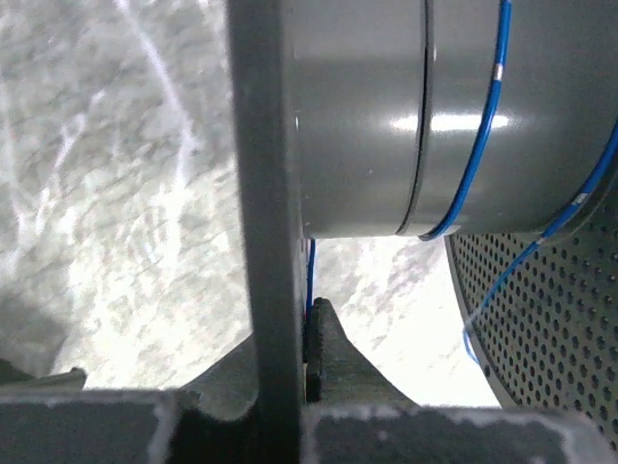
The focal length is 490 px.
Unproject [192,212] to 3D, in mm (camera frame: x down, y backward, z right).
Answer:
(-10, -264, -61)

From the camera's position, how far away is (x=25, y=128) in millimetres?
219

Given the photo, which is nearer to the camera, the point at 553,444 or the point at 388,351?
the point at 553,444

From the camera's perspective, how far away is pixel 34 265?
0.742ft

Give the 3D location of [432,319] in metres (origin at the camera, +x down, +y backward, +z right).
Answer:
(0.068, -0.377, 0.096)

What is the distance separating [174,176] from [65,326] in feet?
0.292

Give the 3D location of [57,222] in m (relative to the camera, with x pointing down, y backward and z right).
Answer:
(-0.004, -0.229, -0.115)

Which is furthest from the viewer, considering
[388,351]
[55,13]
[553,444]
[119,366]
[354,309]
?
[388,351]

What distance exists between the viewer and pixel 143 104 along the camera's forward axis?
24.5 cm

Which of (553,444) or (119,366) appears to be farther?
(119,366)

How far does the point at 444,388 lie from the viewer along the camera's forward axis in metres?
0.395

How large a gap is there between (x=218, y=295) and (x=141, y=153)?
8.6 cm

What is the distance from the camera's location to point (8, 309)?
222mm

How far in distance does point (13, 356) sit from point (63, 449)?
23.0cm

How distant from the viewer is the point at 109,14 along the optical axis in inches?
9.16

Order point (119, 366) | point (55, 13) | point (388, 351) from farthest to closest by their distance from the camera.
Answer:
point (388, 351) > point (119, 366) > point (55, 13)

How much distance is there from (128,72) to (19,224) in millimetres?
86

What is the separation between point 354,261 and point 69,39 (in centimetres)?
20.2

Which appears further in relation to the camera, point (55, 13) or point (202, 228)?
point (202, 228)

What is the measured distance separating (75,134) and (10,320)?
3.49 inches

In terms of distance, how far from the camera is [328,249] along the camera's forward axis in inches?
12.43

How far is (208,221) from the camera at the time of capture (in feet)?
0.883

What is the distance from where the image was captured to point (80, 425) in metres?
0.033
